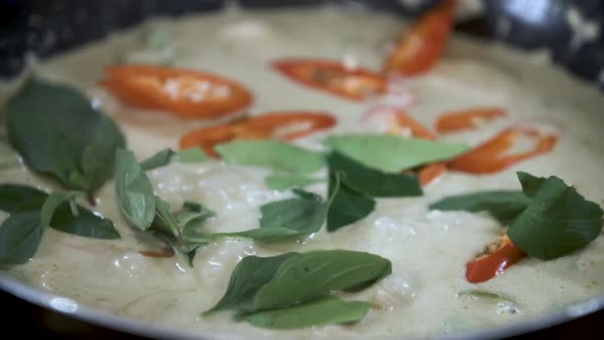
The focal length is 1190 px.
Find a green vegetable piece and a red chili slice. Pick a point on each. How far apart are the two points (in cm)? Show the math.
Green vegetable piece: at (392, 151), depth ≈ 41.7 cm
Red chili slice: at (177, 91), depth ≈ 46.0 cm
Difference across the image ≈ 8.3 cm
Depth difference = 46.0 − 41.7 = 4.3 cm
Distance = √(difference across the image² + depth difference²) = √(8.3² + 4.3²) = 9.3 cm
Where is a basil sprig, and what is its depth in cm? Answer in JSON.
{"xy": [300, 287], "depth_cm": 33.4}
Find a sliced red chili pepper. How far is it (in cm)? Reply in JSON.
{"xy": [260, 129], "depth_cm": 44.7}
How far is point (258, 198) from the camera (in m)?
0.393
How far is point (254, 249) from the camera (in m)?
0.366
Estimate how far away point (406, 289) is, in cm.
34.9
